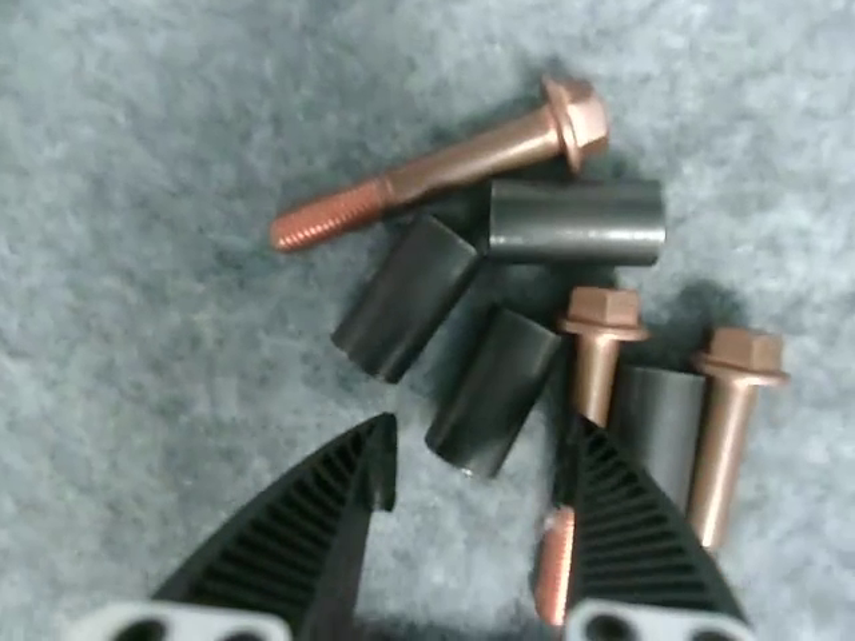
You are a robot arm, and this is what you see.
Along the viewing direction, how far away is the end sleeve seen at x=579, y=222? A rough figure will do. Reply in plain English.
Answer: The end sleeve seen at x=579, y=222 has a depth from the camera of 5 in.
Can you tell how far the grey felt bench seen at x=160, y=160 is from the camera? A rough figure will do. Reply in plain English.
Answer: From the viewpoint of this photo, the grey felt bench seen at x=160, y=160 is 5 in away.
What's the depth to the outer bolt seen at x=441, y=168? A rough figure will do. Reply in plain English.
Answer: From where the picture was taken, the outer bolt seen at x=441, y=168 is about 5 in away.
